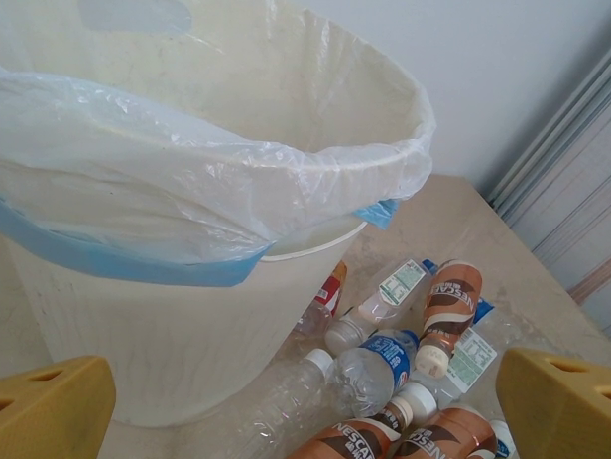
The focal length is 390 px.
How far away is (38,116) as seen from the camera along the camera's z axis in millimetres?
115

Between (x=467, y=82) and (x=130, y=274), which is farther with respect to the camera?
(x=467, y=82)

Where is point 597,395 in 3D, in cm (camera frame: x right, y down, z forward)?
(5.0, 2.8, 6.7)

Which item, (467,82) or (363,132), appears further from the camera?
(467,82)

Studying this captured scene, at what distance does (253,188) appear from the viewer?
0.135 metres

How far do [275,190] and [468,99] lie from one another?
72.5 cm

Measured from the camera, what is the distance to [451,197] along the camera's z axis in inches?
32.03

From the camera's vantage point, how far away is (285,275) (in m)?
0.201

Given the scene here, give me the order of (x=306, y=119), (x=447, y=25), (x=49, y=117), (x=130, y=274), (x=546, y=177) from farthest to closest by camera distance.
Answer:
(x=546, y=177) > (x=447, y=25) > (x=306, y=119) > (x=130, y=274) > (x=49, y=117)

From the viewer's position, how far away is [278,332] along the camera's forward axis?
0.936ft

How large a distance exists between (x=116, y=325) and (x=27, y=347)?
0.210 metres

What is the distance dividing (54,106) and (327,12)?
0.528 m

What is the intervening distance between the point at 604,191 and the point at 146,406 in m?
0.817

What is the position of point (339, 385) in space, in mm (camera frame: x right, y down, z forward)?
(32, 147, 365)

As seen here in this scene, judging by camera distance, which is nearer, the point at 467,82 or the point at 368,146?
the point at 368,146

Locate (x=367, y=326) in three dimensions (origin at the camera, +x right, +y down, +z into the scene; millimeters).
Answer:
(71, 111, 444)

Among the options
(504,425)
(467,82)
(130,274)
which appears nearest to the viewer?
(130,274)

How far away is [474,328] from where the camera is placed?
50.2 centimetres

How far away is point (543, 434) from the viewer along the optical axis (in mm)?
77

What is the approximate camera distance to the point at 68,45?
0.266 meters

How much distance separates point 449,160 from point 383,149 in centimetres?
74.6

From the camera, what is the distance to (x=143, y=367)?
9.52 inches

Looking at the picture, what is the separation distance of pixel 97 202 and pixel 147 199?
19 mm
